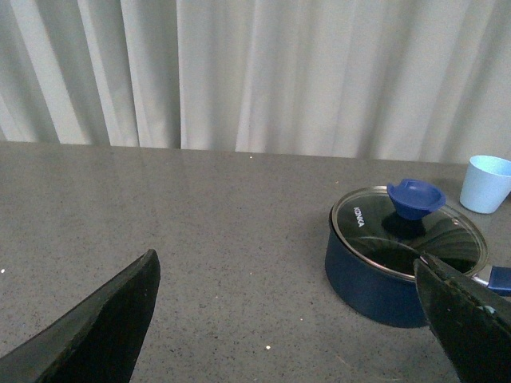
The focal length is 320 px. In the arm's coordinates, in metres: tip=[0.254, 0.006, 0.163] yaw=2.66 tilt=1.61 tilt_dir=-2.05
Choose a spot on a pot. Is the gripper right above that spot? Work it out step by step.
Pot: at (375, 275)
Where the gripper would land: below the picture
Gap right in the picture ≈ 0.119 m
Gap up in the picture ≈ 0.169 m
Picture right, in the arm's axes = (cos(yaw), sin(yaw)) = (cos(2.66), sin(2.66)) = (-0.886, 0.463)
Picture up, in the arm's axes = (-sin(yaw), cos(yaw)) = (-0.463, -0.886)
Move = gap right * picture right + gap up * picture up = 0.119 * (-0.886, 0.463) + 0.169 * (-0.463, -0.886) = (-0.184, -0.095) m
New position = tip + move = (0.254, 0.006) + (-0.184, -0.095) = (0.070, -0.089) m
Distance to move = sqrt((-0.184)^2 + (-0.095)^2) = 0.207 m
Lined up (within 0.02 m)? 0.207 >= 0.02, so no
